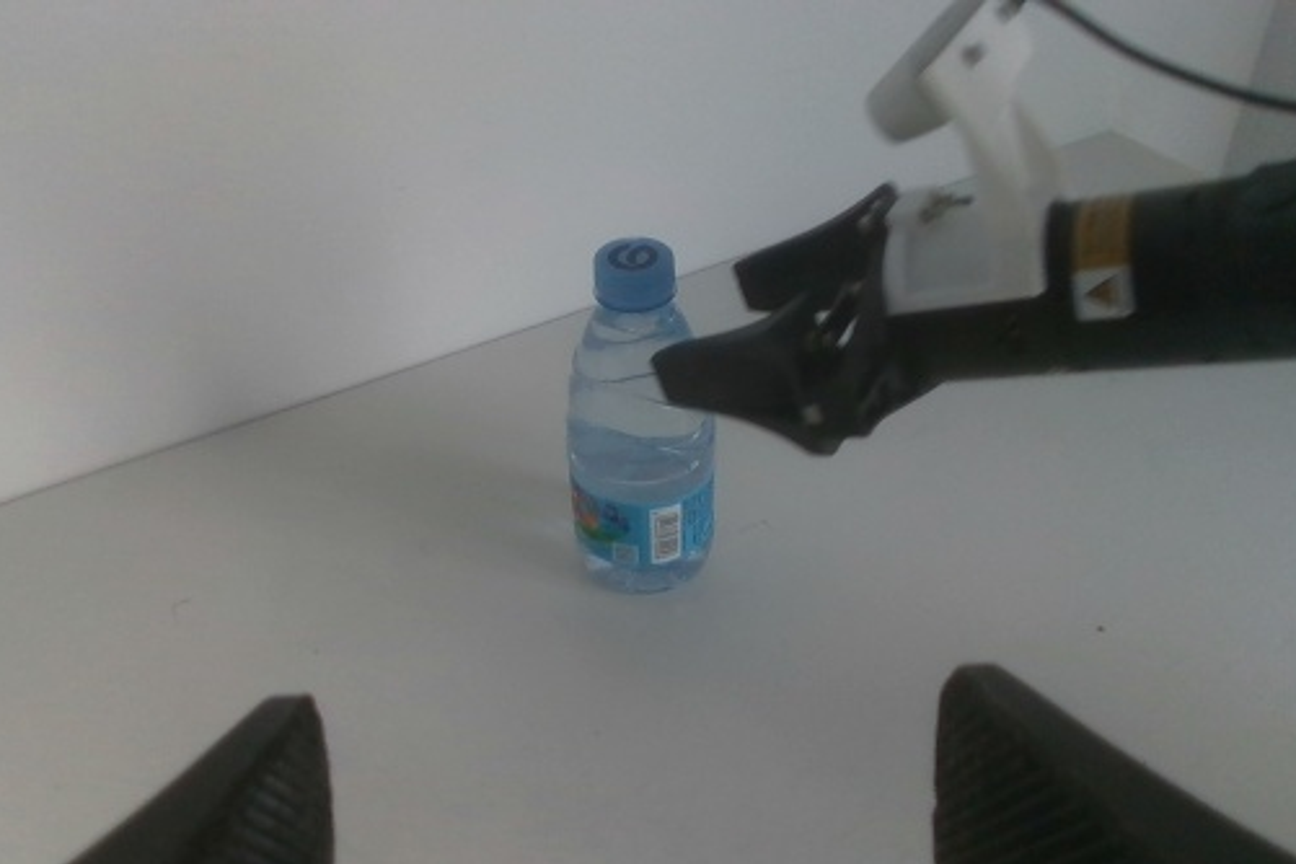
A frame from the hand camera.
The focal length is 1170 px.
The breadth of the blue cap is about 3 centimetres.
